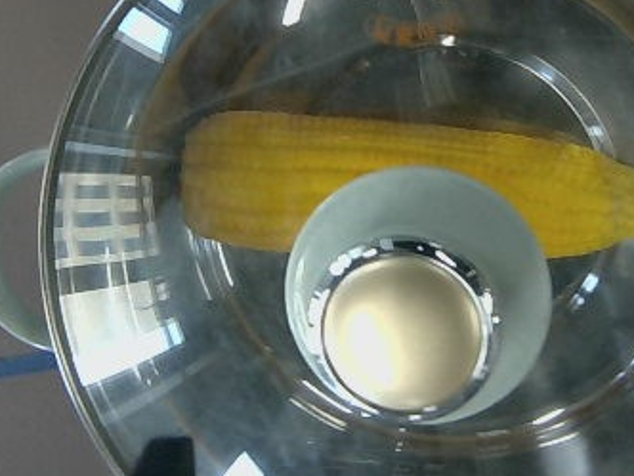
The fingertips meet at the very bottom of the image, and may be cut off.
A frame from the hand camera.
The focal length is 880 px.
(1) How do I get my jaws over to the corn? Need all three directions.
Solution: Left 52 mm; up 31 mm; forward 152 mm
(2) I need to know which of the pot handle near x=6, y=306 and the lid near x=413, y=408 is closer to the gripper fingertips.
Solution: The lid
